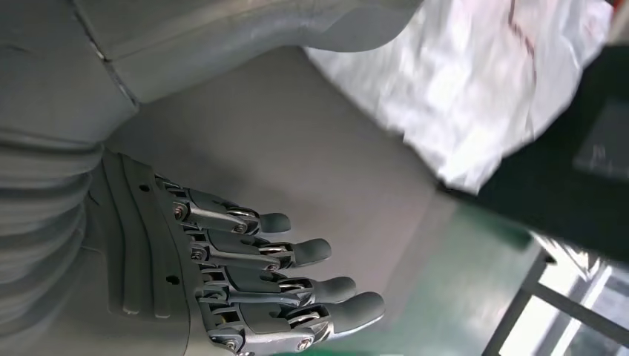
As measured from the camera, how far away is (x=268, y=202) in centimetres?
24.6

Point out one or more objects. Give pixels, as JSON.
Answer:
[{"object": "parcel", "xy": [475, 97]}]
